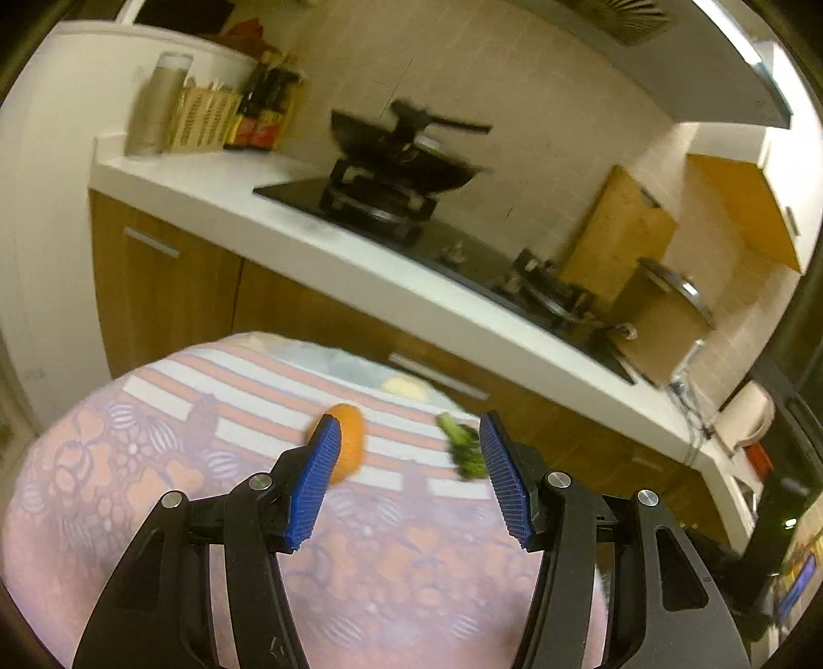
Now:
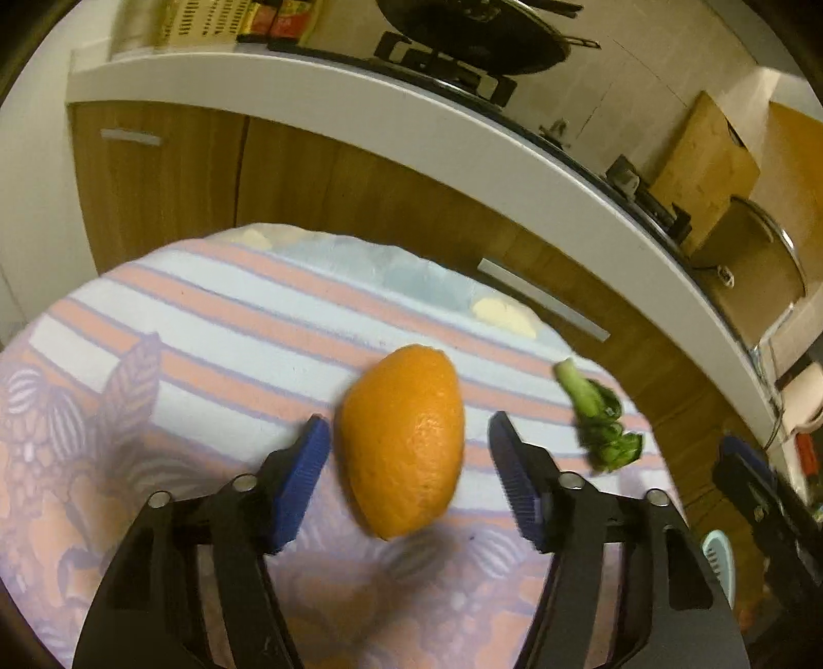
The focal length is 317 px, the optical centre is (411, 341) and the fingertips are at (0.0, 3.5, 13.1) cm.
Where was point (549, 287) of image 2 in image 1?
[440, 367]
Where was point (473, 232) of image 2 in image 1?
[384, 337]
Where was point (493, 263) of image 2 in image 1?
[399, 355]
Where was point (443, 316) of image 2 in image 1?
[363, 389]
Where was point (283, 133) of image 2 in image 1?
[267, 272]
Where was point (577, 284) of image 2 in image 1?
[457, 364]
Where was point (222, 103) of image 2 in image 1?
[225, 244]
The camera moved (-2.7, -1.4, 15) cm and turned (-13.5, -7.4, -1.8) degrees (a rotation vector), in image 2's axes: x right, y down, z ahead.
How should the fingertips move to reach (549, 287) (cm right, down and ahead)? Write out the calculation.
In image 1: (440, 367)
Lens distortion: too large to triangulate
Depth by eye: about 24.3 cm
Right of the camera: about 11.5 cm
Down from the camera: about -4.5 cm
Offset = (right, down, depth) - fingertips = (11.5, -4.5, 24.3) - (0.0, 3.5, 13.1) = (11.5, -8.0, 11.2) cm
Would the fingertips close on that exact spot? no
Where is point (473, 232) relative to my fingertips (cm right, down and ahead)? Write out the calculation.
In image 1: (384, 337)
Lens distortion: small
Without the rotation = (384, 337) rotated by (13.5, 7.4, 1.8) degrees = (426, 260)
Disparity in x = 426 - 473 = -47 px
Pixels from centre = 426 - 411 = 15 px
Depth = (focal length * move right - pixels from centre * move ahead) / disparity = (317 * (-2.7) - 15 * 15) / (-47) = (-855.9 - 225) / (-47) = -1080.9 / (-47) = 23.0 cm
Right of the camera: about 4.8 cm
Down from the camera: about -8.4 cm
Offset = (right, down, depth) - fingertips = (4.8, -8.4, 23.0) - (0.0, 3.5, 13.1) = (4.8, -11.9, 9.9) cm
Would the fingertips close on that exact spot? no
